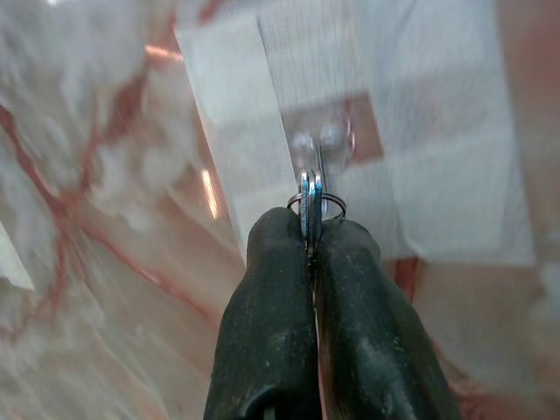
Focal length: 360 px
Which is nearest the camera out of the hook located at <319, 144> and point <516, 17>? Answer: Point <516, 17>.
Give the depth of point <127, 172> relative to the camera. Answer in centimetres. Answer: Approximately 16.9cm.
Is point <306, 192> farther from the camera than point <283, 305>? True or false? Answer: True.
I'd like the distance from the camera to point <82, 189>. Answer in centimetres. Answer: Approximately 19.1cm.
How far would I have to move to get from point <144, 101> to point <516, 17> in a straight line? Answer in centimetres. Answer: Approximately 13.3cm.
